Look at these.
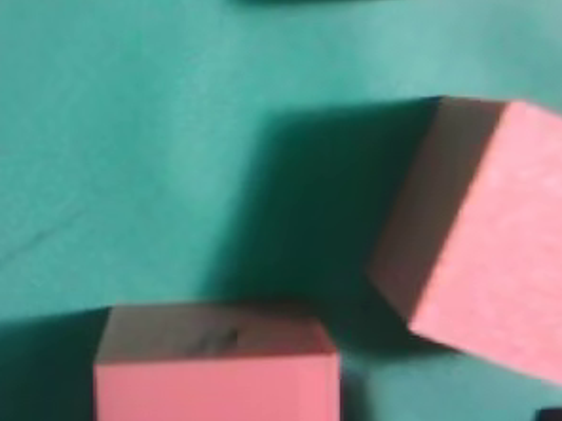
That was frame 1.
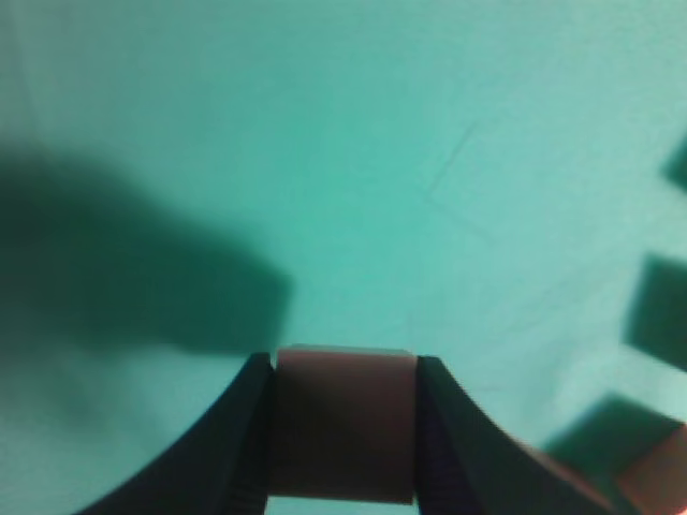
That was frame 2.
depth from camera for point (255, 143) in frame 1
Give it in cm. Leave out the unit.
14.0
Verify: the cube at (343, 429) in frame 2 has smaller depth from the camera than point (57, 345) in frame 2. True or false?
true
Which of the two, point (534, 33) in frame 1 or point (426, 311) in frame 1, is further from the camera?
point (534, 33) in frame 1
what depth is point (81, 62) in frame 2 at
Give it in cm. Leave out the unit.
18.7
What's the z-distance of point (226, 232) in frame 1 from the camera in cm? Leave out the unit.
14.2
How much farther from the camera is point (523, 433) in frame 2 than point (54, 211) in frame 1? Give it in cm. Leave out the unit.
3.8
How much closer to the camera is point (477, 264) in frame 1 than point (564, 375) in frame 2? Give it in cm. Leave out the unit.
6.0
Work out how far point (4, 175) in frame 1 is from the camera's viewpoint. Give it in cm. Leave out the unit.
13.7
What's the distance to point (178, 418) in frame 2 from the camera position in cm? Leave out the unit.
18.3
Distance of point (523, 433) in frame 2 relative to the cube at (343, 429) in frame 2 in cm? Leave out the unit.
9.7
